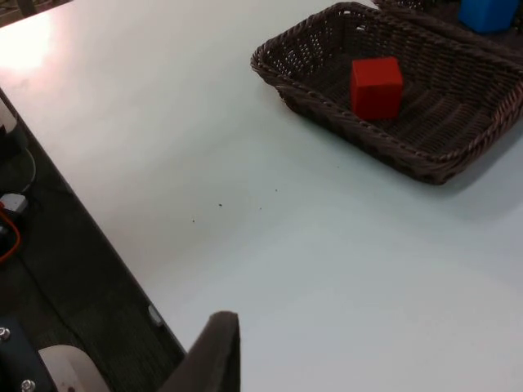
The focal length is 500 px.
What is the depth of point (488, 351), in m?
0.402
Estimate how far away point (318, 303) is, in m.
0.444
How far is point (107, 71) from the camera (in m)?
0.724
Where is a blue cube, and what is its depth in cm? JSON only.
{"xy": [484, 15], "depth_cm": 65.3}
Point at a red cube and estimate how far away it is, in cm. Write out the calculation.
Pixel: (377, 79)
Edges: (377, 59), (377, 118)
Size in pixels = 118 - 59 = 59 px
Actual size ≈ 6.7 cm
Depth = focal length · actual size / size in pixels = 500 · 6.7 / 59 = 56.8 cm
